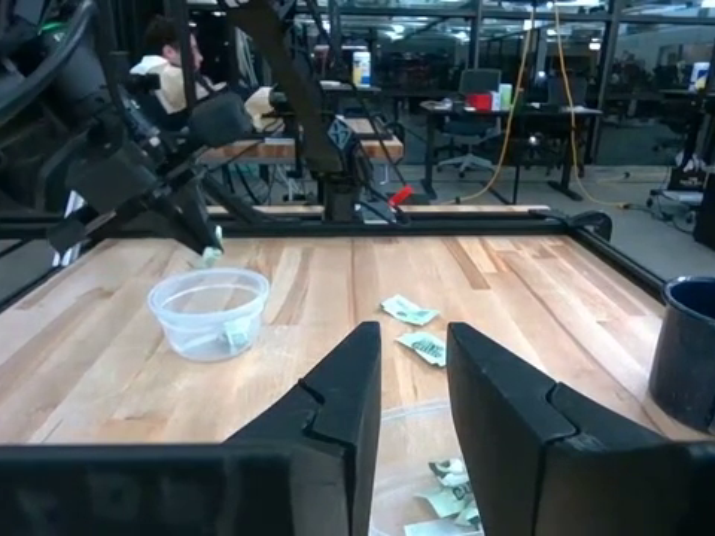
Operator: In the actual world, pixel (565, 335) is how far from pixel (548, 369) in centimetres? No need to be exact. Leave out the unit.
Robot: 7
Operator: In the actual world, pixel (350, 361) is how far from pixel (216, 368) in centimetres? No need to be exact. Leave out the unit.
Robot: 37
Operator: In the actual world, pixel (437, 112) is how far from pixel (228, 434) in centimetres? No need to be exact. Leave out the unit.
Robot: 340
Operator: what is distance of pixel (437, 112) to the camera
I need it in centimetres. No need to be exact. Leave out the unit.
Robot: 345
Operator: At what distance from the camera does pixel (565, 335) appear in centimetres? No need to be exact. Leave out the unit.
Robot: 47
